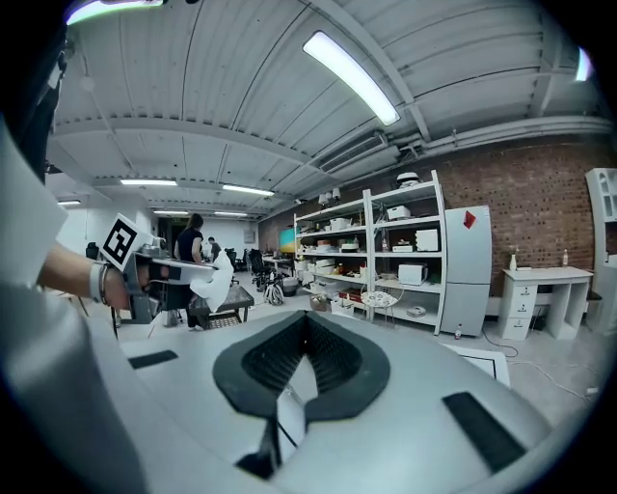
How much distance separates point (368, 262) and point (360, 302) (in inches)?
28.17

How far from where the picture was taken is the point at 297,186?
399.5cm

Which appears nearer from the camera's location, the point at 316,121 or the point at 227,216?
the point at 316,121

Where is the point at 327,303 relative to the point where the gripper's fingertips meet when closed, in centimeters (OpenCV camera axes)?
(37.1, 113.0, 254.0)

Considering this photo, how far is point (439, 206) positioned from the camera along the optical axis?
51.43 inches

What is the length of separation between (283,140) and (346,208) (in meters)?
1.613

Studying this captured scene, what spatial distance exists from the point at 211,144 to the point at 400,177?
9.624ft

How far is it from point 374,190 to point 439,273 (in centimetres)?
185.6

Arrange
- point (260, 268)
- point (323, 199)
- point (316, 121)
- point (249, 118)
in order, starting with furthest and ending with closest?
point (260, 268) > point (323, 199) > point (316, 121) > point (249, 118)

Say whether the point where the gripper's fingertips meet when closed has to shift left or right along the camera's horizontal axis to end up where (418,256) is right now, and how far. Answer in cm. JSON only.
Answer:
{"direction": "right", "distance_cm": 136.9}

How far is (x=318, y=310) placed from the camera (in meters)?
2.422

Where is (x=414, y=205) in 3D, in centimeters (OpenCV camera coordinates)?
(172.6, -58.4, 203.3)

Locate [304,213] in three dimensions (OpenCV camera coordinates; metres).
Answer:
(-0.126, -0.855, 4.370)

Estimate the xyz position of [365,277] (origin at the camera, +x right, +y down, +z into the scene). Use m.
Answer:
(0.925, 0.573, 2.208)

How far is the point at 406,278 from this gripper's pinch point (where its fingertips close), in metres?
2.057

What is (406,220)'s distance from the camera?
5.407ft

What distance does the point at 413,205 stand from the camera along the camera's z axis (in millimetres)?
2044

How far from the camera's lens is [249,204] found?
5254mm

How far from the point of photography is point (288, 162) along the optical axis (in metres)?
2.751

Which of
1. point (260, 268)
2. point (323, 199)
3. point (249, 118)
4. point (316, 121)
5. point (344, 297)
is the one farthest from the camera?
point (260, 268)

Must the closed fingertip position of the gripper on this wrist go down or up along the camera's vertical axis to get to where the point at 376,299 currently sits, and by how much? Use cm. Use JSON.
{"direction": "down", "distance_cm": 67.8}

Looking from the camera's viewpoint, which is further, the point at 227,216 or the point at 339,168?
the point at 227,216

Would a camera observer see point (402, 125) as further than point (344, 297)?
No

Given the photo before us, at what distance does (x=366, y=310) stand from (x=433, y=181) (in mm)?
2013

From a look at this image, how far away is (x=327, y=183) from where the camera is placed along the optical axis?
355.3cm

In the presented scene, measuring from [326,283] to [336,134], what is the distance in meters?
2.623

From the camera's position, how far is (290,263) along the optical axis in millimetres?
4611
